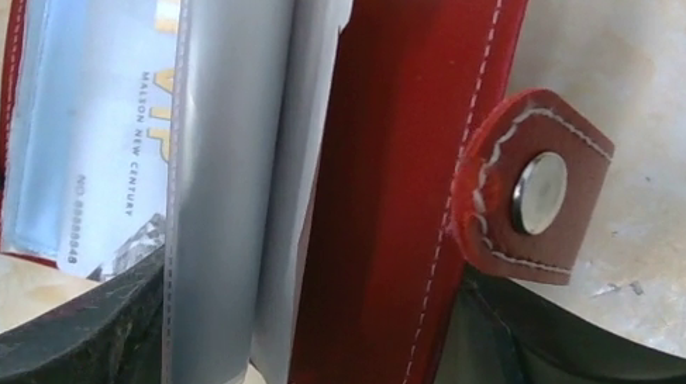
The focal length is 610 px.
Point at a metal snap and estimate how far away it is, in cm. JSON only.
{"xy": [530, 190], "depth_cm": 9.8}
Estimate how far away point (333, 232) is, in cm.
13.2
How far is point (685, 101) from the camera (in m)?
0.14
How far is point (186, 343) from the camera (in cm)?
11.1
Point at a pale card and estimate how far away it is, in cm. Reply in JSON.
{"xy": [113, 135], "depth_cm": 16.3}
